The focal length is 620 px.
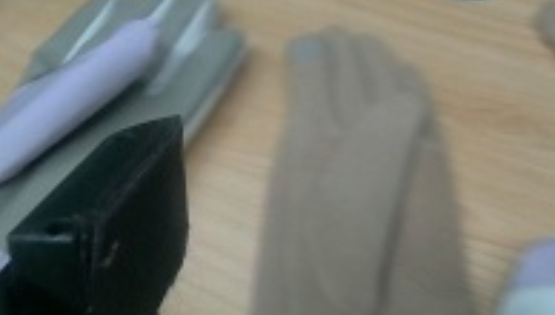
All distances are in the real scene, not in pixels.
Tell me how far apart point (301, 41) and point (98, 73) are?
0.11 m

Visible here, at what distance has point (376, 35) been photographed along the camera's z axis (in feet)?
1.14

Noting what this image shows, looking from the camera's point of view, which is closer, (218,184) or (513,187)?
(513,187)

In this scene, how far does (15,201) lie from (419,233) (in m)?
0.18

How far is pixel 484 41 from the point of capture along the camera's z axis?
33.6 cm

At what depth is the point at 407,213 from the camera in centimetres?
27.5

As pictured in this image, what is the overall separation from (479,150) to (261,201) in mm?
106

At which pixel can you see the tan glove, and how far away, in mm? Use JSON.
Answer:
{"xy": [356, 204], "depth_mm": 281}

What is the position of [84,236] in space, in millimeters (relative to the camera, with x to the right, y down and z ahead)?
(-21, 8, 69)

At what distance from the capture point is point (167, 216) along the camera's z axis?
90mm

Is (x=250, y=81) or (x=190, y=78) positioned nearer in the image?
(x=190, y=78)

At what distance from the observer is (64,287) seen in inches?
2.74

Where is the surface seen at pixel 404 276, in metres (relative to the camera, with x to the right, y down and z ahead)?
(0.053, 0.049, 0.256)

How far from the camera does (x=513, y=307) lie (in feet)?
0.69

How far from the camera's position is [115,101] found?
0.31m

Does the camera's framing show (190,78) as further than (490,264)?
Yes

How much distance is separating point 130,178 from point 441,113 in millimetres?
250

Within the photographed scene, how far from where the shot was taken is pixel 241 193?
11.59 inches
